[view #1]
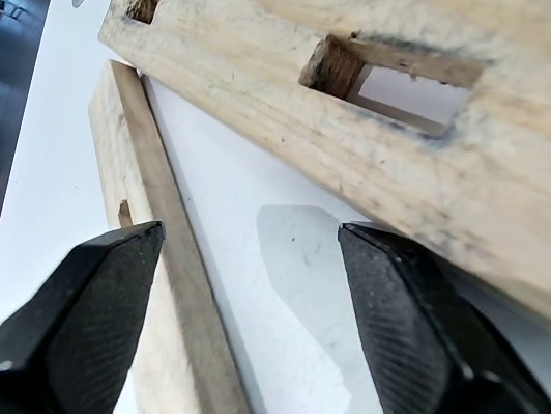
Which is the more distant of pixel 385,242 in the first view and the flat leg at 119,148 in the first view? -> The flat leg at 119,148 in the first view.
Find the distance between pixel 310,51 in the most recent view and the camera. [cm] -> 9.7 centimeters.
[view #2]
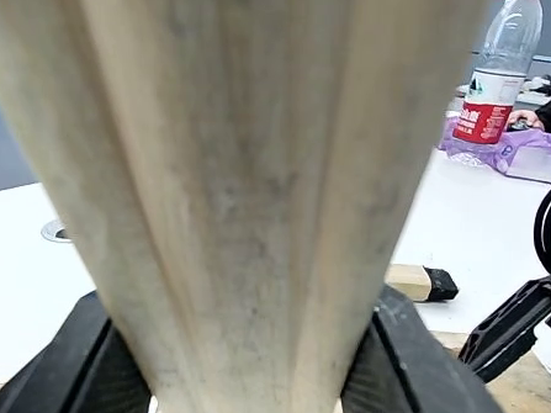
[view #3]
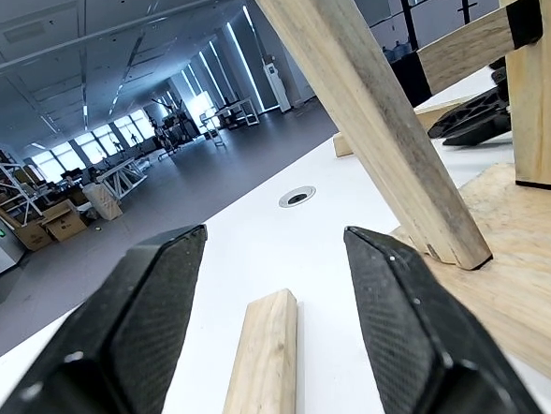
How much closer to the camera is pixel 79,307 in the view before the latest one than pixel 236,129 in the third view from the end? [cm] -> 3.0 centimeters.
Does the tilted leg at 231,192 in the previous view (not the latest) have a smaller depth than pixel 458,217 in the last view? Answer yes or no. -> Yes.
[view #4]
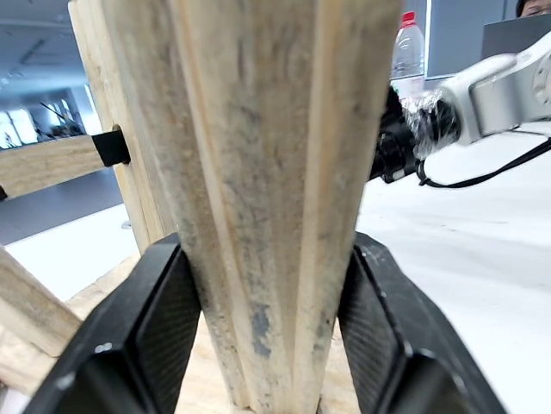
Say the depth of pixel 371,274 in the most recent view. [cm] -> 6.0 centimeters.
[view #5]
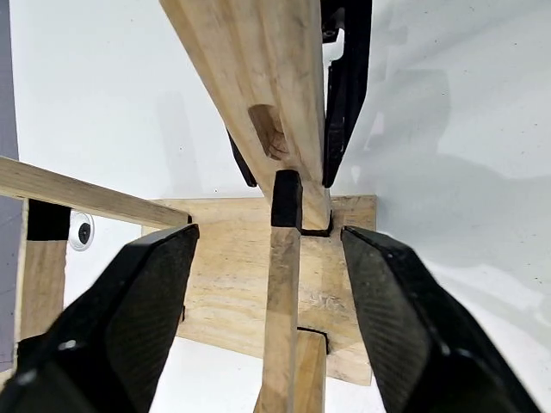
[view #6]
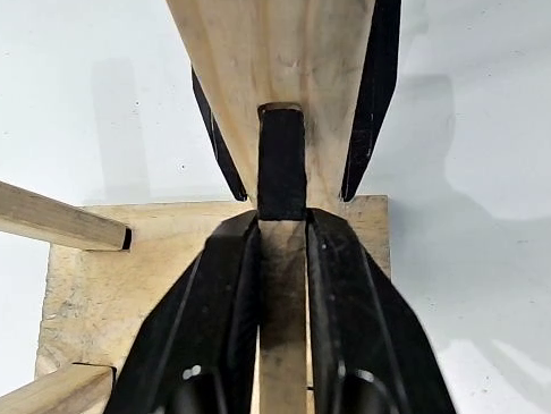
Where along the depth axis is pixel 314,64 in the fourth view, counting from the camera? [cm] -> 6.3 centimeters.
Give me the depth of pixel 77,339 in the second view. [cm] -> 5.7 centimeters.
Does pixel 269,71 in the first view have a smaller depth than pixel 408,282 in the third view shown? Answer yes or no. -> No.
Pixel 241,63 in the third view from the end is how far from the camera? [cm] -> 6.2 centimeters.
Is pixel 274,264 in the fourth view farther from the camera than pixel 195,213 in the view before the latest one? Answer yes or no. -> No.
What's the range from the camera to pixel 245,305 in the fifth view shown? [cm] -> 21.6 centimeters.
